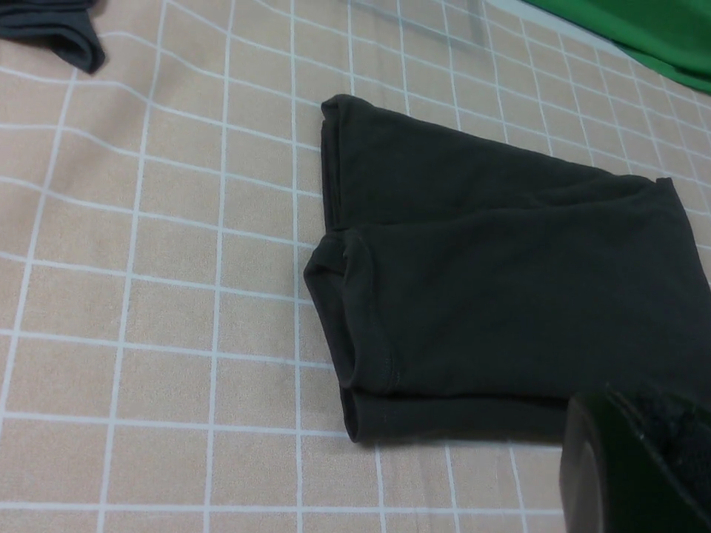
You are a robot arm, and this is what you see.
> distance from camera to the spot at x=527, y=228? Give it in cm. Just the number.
51.3
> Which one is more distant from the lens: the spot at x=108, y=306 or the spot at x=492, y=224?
spot at x=492, y=224
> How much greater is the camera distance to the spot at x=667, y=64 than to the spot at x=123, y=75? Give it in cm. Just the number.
30.2
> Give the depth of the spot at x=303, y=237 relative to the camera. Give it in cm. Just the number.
44.0
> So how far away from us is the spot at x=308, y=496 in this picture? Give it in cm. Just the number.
35.7
